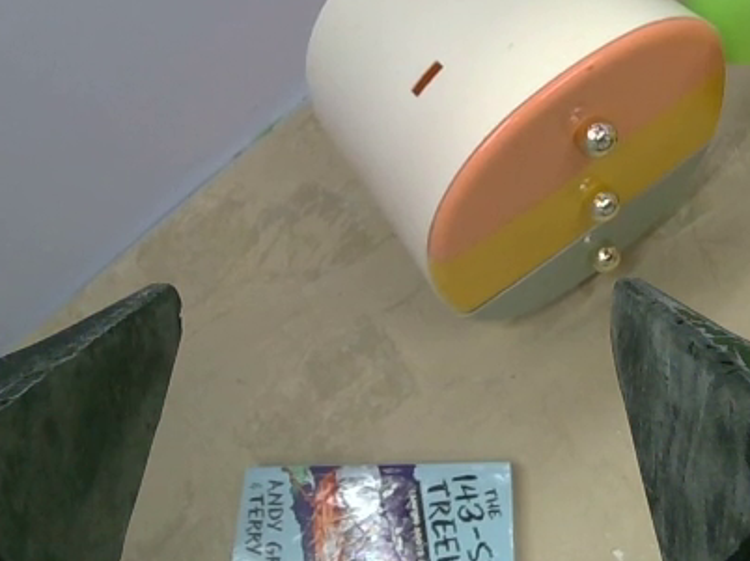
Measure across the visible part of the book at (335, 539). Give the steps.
Real span ≈ 19.6 cm
Edges: (236, 539), (512, 539)
Span in pixels = 512 - 236 = 276 px
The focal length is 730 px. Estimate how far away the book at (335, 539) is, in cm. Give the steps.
Depth = focal length · real span / span in pixels = 730 · 19.6 / 276 = 51.8 cm
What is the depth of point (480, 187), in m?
0.38
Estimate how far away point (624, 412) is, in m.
0.52
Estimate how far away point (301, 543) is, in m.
0.50
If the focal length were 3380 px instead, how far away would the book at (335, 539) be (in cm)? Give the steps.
Depth = focal length · real span / span in pixels = 3380 · 19.6 / 276 = 240.0 cm
